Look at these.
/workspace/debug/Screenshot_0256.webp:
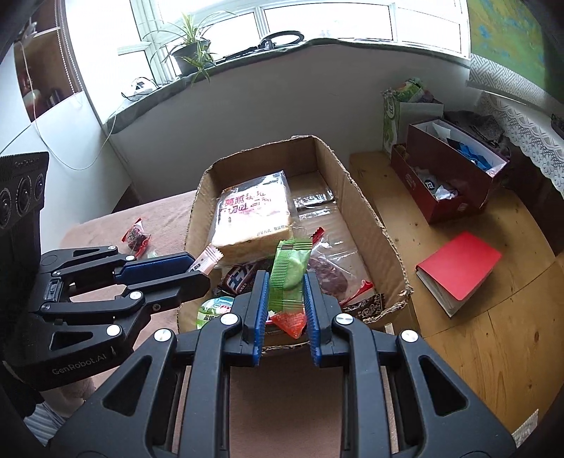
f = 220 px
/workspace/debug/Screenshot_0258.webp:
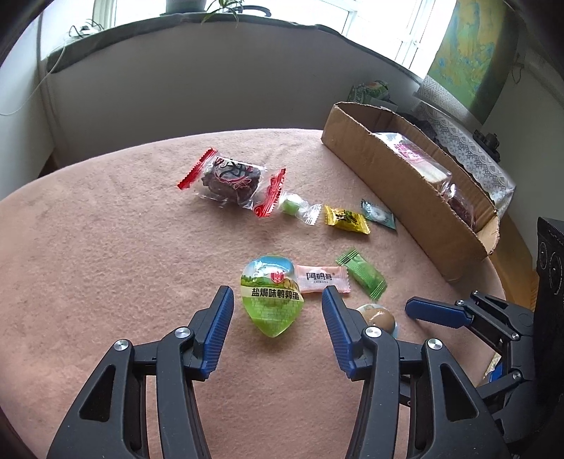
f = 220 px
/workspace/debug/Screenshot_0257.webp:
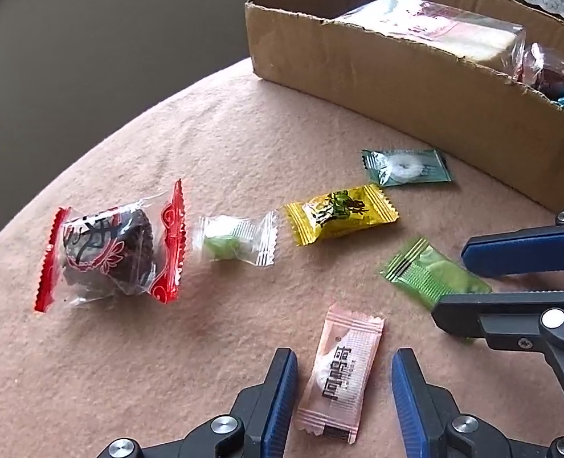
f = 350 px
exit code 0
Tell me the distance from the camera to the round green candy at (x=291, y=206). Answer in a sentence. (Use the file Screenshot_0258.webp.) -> I'd estimate 18.4 cm.
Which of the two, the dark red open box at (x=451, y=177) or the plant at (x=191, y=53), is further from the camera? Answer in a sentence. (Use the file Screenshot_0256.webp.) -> The plant is more distant.
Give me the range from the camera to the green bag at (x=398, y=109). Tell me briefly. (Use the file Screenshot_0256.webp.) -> 55.8 cm or so.
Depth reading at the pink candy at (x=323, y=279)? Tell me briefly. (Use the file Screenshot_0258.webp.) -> Close to 15.4 cm.
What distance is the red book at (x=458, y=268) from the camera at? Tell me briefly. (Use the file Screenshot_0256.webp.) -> 36.0 cm from the camera.
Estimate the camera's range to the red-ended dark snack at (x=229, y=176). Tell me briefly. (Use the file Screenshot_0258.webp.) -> 16.8 cm, roughly.
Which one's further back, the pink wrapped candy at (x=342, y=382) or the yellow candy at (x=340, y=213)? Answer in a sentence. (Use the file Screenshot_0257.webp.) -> The yellow candy is further.
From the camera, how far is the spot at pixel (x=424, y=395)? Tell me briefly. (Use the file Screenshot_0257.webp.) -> Roughly 8.2 cm.
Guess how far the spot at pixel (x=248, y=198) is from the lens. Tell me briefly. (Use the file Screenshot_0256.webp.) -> 23.7 cm.
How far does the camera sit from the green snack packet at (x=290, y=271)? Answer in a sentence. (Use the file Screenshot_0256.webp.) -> That's 12.4 cm.
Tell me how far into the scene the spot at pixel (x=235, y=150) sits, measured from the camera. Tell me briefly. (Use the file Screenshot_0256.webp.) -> Estimated at 76.7 cm.
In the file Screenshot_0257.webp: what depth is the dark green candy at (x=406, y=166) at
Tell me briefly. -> Depth: 16.8 cm.
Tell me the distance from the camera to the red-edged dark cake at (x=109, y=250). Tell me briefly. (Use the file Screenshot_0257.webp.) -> 13.3 cm.
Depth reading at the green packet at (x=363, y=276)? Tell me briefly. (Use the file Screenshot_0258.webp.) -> Around 16.3 cm.
